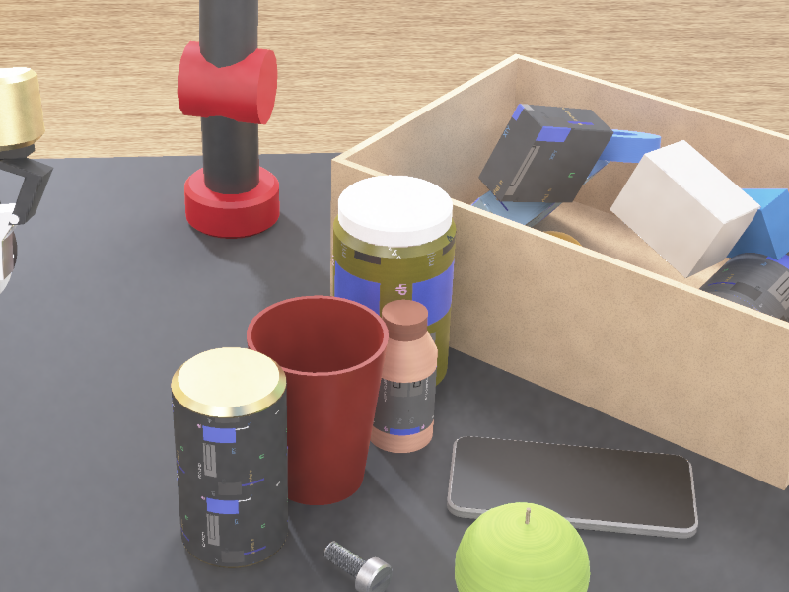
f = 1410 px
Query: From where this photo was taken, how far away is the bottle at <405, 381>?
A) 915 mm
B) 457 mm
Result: A) 915 mm
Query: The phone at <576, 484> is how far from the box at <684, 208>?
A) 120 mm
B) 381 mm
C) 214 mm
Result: C) 214 mm
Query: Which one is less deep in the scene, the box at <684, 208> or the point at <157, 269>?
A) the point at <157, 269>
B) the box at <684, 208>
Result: B) the box at <684, 208>
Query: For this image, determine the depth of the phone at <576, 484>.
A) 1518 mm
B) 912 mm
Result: B) 912 mm
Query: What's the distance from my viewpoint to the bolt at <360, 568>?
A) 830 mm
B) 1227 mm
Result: A) 830 mm
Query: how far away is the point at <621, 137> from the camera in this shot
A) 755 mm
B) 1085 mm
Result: B) 1085 mm
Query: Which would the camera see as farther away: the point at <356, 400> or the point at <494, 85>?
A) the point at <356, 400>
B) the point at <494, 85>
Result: B) the point at <494, 85>
